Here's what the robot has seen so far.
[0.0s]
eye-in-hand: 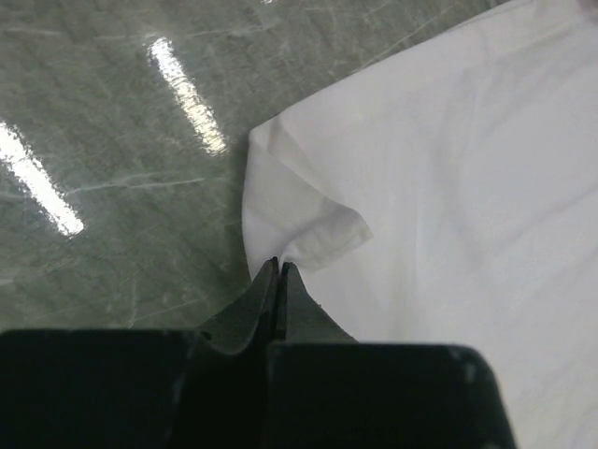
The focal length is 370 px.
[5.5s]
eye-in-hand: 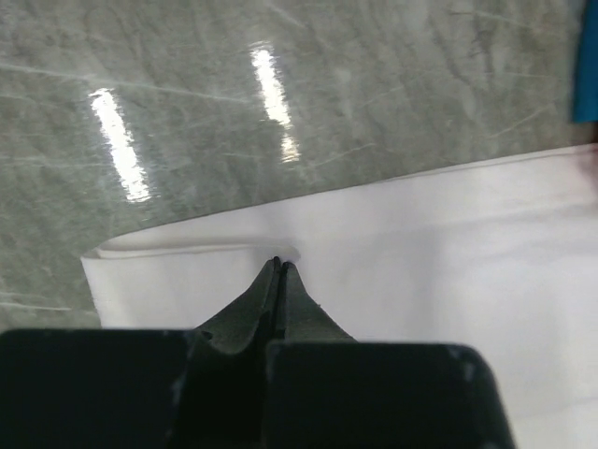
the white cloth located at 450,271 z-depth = 194 mm.
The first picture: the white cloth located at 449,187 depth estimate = 245 mm.
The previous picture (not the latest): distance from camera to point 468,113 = 240 mm.
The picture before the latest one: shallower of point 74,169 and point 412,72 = Point 74,169.
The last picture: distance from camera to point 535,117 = 182 mm.
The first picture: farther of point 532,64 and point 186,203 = Point 532,64.
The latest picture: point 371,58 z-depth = 166 mm.
